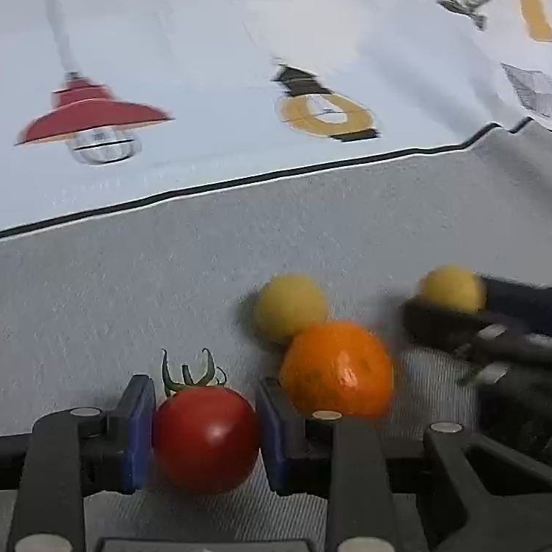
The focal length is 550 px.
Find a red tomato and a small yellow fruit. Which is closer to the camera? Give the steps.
Red tomato: pixel (204, 449), depth: about 12.6 cm
Small yellow fruit: pixel (288, 308), depth: about 19.2 cm
Depths: 12.6 < 19.2
Closer to the camera: red tomato
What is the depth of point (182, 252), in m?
0.226
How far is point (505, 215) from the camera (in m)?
0.280
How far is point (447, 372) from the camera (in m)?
0.203
